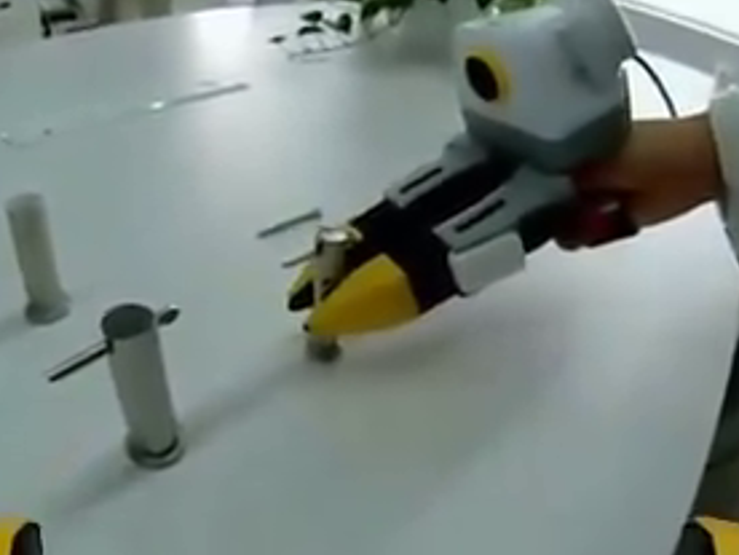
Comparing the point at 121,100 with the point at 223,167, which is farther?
the point at 121,100

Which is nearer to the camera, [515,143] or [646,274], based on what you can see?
[515,143]

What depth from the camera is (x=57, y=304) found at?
0.264m

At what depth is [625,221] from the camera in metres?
0.271

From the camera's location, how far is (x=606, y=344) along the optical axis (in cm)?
30.1

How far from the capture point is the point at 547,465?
8.91 inches

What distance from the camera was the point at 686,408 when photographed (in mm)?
262

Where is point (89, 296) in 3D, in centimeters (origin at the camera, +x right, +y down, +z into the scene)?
(-15.3, 1.0, 28.5)

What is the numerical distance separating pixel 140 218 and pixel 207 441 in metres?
0.198

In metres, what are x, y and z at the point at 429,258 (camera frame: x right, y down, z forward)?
(0.026, -0.008, 0.240)

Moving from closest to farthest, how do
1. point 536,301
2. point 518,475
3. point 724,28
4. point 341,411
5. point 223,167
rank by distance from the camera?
1. point 518,475
2. point 341,411
3. point 536,301
4. point 223,167
5. point 724,28

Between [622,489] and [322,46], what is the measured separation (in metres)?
0.850

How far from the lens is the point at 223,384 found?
24.6 centimetres

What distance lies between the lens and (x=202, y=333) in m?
0.272

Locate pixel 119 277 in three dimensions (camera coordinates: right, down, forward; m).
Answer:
(-0.142, 0.000, 0.302)

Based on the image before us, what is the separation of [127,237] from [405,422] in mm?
215

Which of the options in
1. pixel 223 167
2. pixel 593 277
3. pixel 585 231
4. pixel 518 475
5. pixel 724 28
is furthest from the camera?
pixel 724 28

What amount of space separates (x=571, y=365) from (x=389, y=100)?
454 mm

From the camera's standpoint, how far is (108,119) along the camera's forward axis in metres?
0.523

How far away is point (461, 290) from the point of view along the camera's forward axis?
0.244 metres

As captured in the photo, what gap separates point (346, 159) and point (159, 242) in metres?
0.198

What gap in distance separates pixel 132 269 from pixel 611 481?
0.906 ft

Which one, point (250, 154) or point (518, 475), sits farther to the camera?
point (250, 154)
